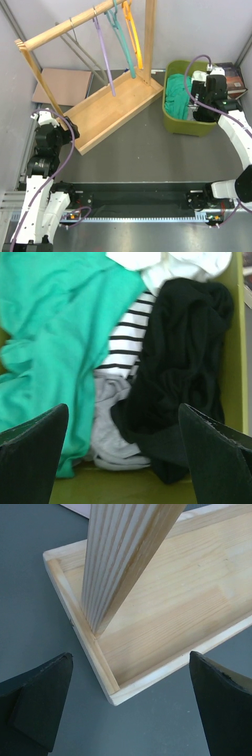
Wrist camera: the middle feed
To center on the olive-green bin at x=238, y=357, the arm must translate right.
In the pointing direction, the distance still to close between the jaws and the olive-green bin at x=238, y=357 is 5.3 centimetres.
